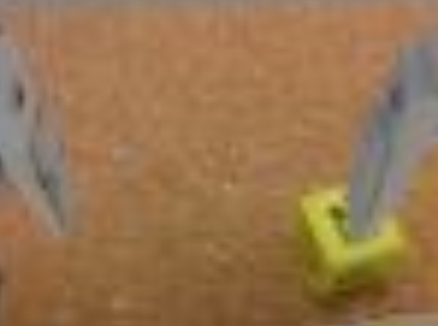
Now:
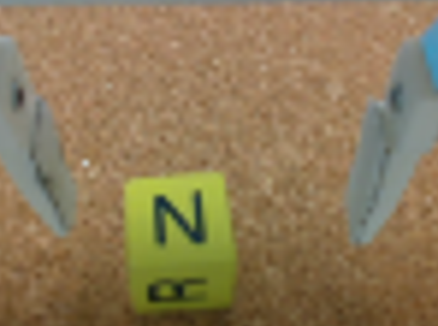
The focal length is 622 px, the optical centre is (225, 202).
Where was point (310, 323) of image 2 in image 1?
out of view
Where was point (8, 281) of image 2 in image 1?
[209, 292]
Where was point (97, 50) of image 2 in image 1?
[194, 83]
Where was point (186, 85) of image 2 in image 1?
[280, 103]
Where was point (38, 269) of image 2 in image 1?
[227, 278]
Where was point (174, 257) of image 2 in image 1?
[362, 252]
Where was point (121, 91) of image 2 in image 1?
[230, 117]
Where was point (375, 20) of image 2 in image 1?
[409, 21]
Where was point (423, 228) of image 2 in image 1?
out of view
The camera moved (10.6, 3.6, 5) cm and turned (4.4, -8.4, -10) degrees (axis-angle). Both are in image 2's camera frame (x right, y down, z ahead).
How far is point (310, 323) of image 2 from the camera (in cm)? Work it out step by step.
Same point in image 1: out of view, so can't triangulate
Estimated depth ≈ 22.5 cm
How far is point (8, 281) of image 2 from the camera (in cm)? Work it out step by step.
Same point in image 1: (209, 292)
Lens distortion: small
Without the rotation = (209, 292) rotated by (-4.4, 8.4, 10) degrees = (281, 346)
Parallax in x = 281 - 8 = 273 px
Pixels from centre = 281 - 225 = 56 px
Depth = (focal length · move right - pixels from centre · move ahead) / parallax = (622 · 10.6 - 56 · 5) / 273 = (6593.2 - 280) / 273 = 6313.2 / 273 = 23.1 cm
